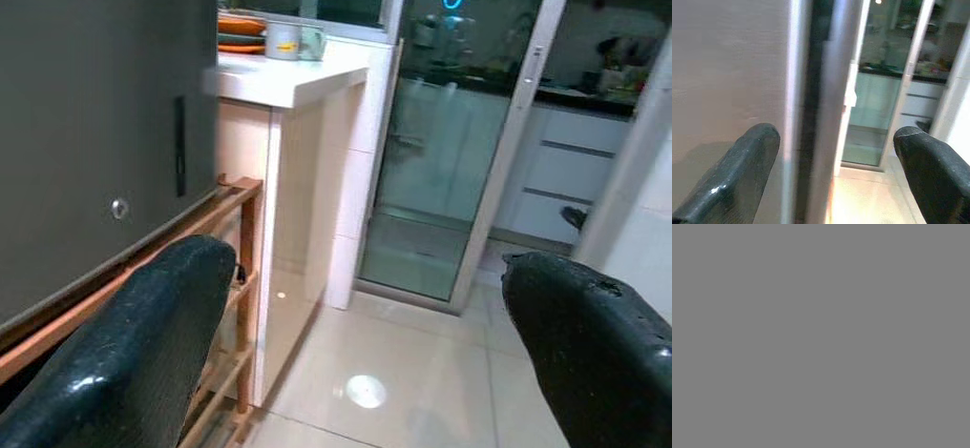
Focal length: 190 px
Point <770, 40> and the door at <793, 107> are 1.7 in apart.
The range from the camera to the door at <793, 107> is 5.0 in.
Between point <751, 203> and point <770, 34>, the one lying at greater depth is point <770, 34>.
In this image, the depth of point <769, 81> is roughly 4.6 in.
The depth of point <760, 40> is 4.2 in.
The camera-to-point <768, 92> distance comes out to 4.7 in.
